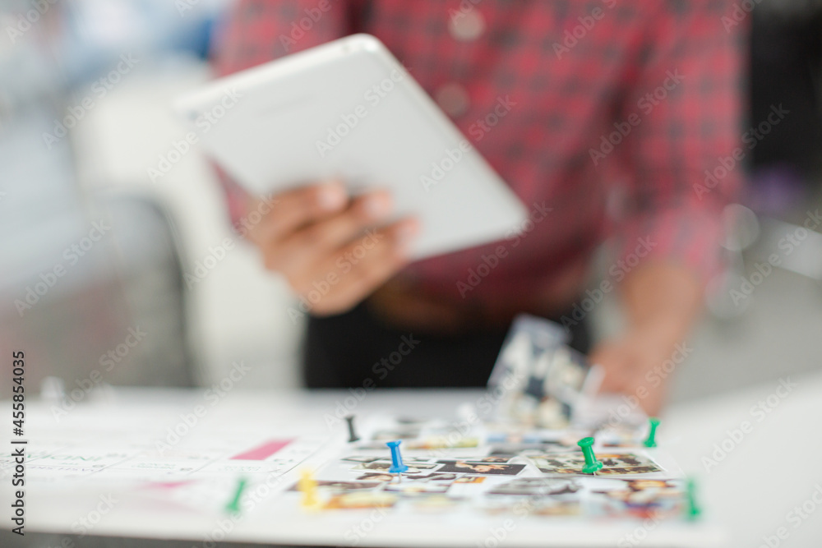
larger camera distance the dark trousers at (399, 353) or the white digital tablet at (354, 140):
dark trousers
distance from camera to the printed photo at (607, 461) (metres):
0.418
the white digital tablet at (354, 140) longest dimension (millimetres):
259
